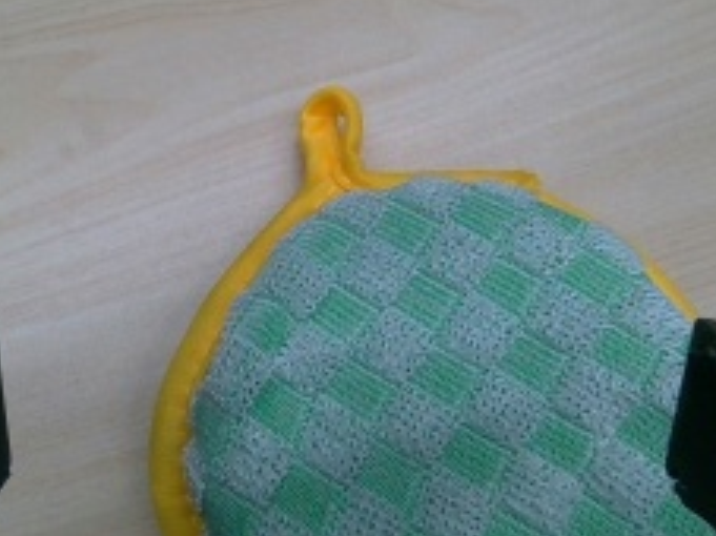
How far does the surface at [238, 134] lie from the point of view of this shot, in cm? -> The camera is 18.1 centimeters from the surface at [238, 134].
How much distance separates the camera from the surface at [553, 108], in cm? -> Approximately 19.3 centimeters.
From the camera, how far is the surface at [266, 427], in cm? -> Roughly 12.5 centimeters.
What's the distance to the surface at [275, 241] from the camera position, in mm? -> It's 153 millimeters away.
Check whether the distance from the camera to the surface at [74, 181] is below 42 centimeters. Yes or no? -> yes
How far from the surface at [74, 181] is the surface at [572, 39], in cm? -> I'd say 14.1 centimeters.
